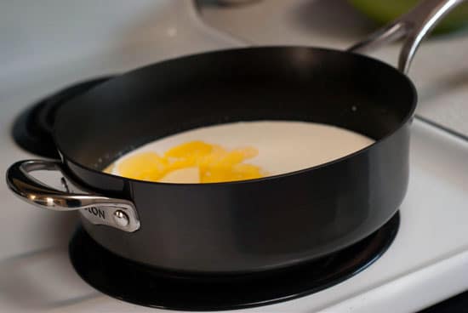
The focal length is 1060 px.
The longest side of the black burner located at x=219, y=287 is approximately 23.0 cm.
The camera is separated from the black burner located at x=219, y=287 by 79.9 cm.
